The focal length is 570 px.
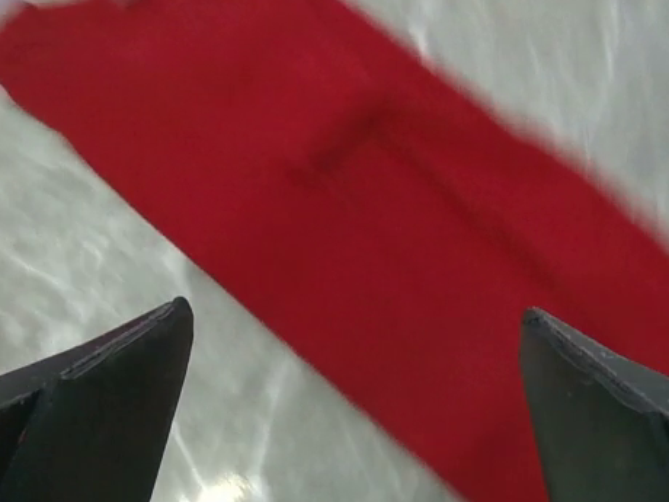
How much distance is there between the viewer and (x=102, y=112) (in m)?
0.455

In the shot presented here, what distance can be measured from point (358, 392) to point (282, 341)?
0.062 m

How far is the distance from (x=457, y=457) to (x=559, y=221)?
199mm

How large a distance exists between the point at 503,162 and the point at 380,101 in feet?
0.376

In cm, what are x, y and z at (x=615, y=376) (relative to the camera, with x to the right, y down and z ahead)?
(4.8, 2.1, 9.3)

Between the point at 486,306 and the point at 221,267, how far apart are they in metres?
0.191

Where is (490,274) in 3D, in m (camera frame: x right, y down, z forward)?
(0.116, 0.017, 0.415)

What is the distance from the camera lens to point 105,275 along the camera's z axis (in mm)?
406

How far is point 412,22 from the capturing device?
0.528 metres

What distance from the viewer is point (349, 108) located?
1.542 ft

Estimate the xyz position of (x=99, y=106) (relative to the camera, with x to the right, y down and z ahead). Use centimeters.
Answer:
(-18.3, -11.3, 45.7)

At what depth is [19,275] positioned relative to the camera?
1.324 feet

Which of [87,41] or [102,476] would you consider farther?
[87,41]

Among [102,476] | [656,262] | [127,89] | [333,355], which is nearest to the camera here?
[102,476]

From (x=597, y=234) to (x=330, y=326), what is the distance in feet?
0.730

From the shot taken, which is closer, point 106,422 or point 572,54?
point 106,422

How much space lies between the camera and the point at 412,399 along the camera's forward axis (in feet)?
1.230

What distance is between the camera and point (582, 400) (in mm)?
101

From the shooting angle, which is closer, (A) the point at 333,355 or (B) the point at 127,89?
(A) the point at 333,355

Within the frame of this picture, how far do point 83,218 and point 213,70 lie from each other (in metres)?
0.159

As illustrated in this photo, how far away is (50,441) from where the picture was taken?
0.294ft

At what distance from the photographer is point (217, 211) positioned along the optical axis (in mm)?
424

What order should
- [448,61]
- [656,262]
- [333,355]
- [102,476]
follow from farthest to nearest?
[448,61] → [656,262] → [333,355] → [102,476]
